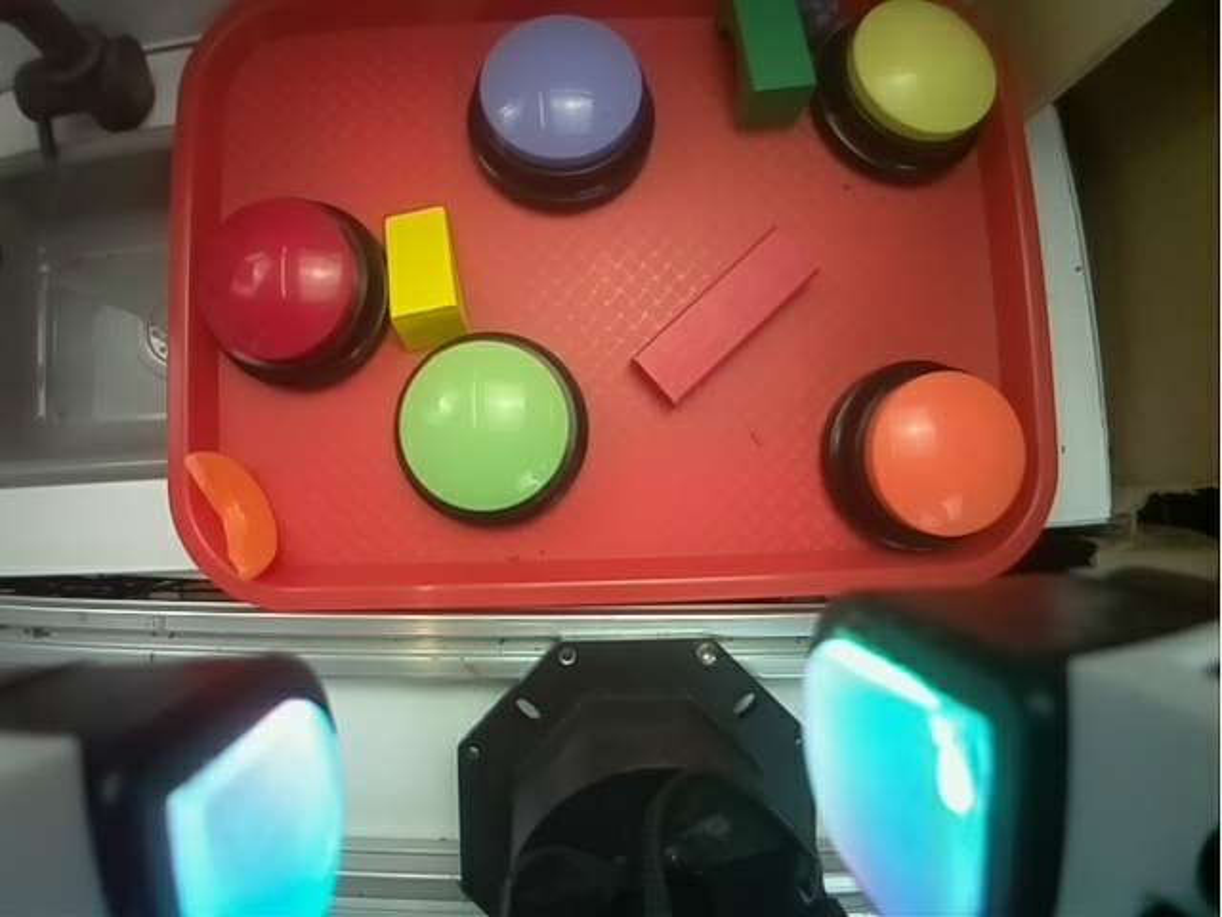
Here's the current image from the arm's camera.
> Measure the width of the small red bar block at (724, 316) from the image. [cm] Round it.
Maybe 3 centimetres.
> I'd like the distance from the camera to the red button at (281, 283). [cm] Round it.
Roughly 26 centimetres from the viewpoint.
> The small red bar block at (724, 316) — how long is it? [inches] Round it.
About 4 inches, I think.
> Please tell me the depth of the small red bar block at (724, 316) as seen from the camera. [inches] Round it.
I'd estimate 11 inches.
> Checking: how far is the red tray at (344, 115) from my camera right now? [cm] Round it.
Its depth is about 30 centimetres.
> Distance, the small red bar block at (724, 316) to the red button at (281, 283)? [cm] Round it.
It comes to 19 centimetres.
